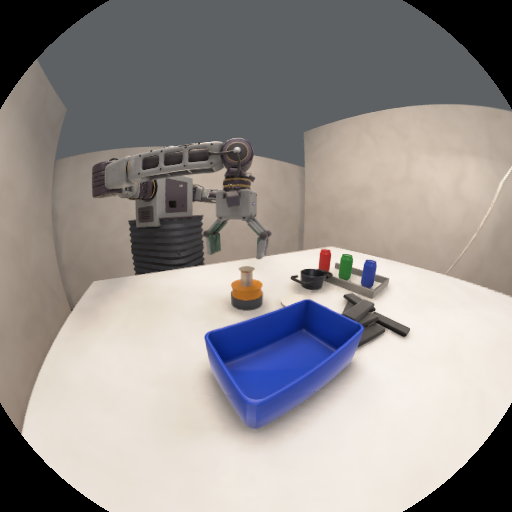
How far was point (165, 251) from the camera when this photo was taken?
2.737 feet

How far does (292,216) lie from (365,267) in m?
2.362

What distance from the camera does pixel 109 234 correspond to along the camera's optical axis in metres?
1.483

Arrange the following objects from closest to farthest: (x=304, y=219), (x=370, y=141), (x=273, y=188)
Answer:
(x=370, y=141)
(x=273, y=188)
(x=304, y=219)

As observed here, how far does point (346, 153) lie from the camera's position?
1.946 m

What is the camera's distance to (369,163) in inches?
67.18

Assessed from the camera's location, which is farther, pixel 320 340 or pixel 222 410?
pixel 320 340

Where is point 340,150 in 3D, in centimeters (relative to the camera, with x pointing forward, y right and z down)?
(201.1, 119.5, -149.2)

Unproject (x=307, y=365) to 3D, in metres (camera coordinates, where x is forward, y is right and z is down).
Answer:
(0.254, 0.087, 0.186)

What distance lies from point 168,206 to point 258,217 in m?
1.715

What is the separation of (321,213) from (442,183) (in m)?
1.805

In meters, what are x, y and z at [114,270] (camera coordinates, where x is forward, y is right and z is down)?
(1.581, -1.619, 0.166)

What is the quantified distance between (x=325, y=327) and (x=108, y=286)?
0.746 meters

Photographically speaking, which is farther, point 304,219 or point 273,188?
point 304,219

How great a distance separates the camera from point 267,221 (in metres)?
2.563

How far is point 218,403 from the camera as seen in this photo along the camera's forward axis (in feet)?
0.609

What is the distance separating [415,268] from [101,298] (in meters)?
1.507

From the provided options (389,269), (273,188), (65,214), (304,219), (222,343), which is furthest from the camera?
(304,219)

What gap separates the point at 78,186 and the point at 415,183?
12.110 ft

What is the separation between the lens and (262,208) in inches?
97.28

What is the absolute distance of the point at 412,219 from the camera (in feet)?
4.577

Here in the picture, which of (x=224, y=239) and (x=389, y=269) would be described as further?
(x=224, y=239)

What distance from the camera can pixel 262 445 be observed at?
0.404ft
